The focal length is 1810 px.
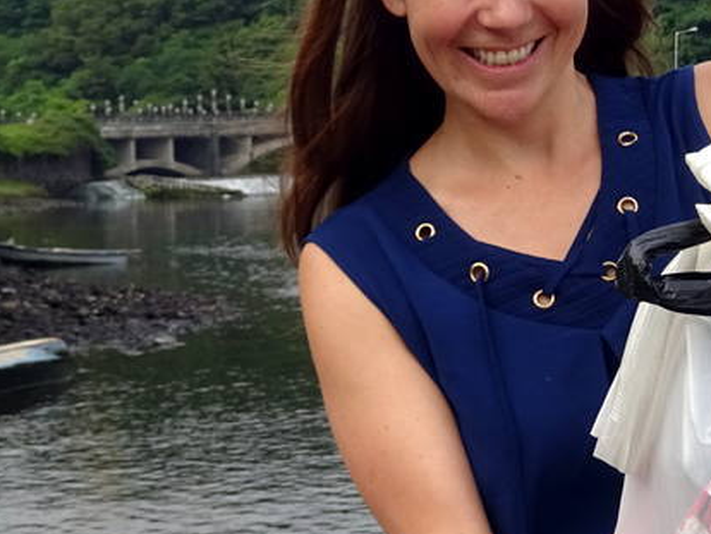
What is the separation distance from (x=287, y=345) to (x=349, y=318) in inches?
1073

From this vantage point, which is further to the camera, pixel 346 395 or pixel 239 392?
pixel 239 392

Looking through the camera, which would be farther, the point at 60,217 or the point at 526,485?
the point at 60,217

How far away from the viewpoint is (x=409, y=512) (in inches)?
69.4

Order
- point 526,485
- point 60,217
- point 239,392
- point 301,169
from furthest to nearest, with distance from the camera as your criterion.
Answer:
point 60,217, point 239,392, point 301,169, point 526,485

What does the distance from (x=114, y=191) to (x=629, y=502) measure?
78.1 m

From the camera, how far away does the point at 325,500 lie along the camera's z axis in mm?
17857

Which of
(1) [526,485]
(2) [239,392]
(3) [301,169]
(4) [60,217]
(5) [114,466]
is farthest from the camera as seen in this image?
(4) [60,217]

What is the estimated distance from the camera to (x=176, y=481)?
754 inches

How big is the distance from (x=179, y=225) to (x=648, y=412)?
2370 inches

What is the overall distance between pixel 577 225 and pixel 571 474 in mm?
262

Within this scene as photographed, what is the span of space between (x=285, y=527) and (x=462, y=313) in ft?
49.5

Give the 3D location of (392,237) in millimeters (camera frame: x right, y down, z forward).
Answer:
(37, -30, 1863)

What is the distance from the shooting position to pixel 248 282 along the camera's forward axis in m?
39.8

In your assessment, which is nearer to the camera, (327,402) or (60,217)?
(327,402)

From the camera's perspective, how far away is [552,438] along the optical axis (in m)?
1.73

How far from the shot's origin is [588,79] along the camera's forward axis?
1.99 meters

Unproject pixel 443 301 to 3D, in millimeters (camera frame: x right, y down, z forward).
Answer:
(87, 34, 1800)

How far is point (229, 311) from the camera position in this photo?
34313 mm

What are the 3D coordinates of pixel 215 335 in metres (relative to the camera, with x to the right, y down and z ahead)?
(-2.41, 1.18, 31.06)

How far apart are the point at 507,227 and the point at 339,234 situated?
18cm

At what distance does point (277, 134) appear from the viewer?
222 centimetres

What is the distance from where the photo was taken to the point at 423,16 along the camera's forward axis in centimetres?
186
